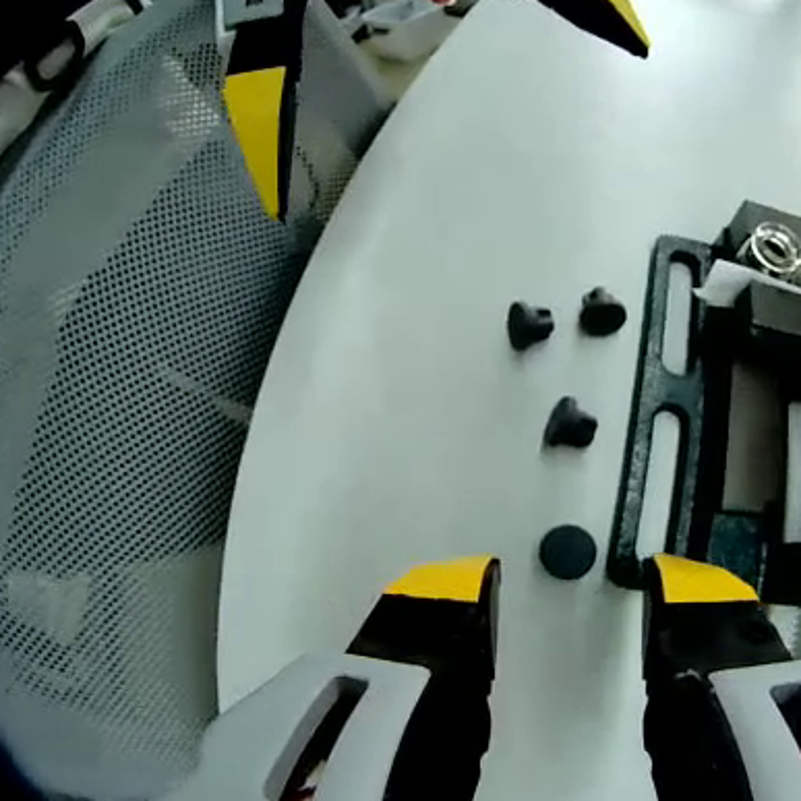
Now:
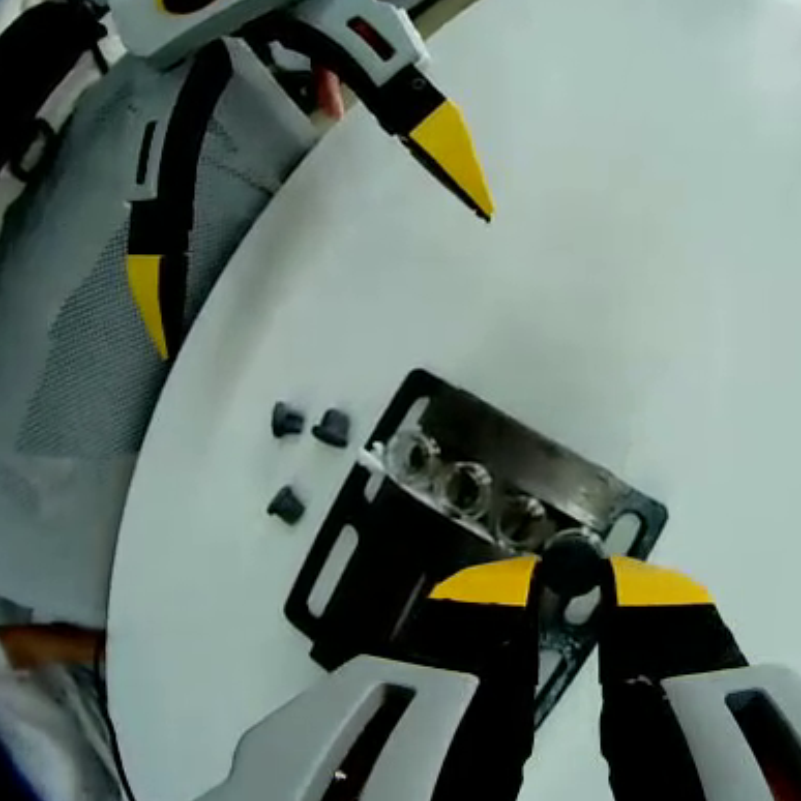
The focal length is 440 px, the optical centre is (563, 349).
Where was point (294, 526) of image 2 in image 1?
[576, 454]
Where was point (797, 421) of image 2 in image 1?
out of view
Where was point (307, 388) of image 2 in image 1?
[525, 288]
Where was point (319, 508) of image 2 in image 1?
[604, 412]
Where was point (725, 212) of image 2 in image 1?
[784, 109]
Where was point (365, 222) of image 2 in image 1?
[509, 139]
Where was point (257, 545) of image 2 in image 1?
[520, 514]
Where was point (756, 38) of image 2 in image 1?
[719, 1]
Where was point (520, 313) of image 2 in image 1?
[705, 182]
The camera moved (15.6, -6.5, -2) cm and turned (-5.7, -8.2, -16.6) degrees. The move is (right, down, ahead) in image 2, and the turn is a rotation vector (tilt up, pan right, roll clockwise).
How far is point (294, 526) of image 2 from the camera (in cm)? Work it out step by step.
Same point in image 1: (576, 454)
Lens distortion: too large to triangulate
Estimated depth ≈ 18.2 cm
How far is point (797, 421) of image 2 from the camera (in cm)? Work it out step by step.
Same point in image 1: out of view, so can't triangulate
Estimated depth ≈ 20.6 cm
